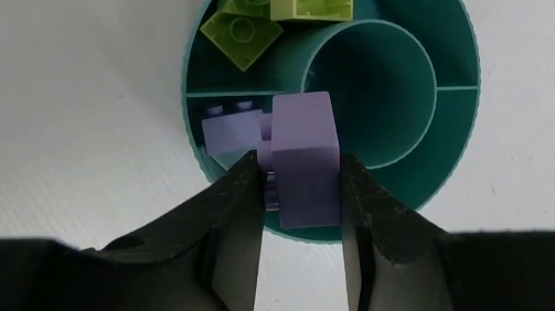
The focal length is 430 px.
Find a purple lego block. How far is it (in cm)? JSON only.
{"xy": [232, 132], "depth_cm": 22.0}
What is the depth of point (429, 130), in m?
0.25
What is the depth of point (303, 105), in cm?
15.2
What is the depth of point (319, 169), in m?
0.13
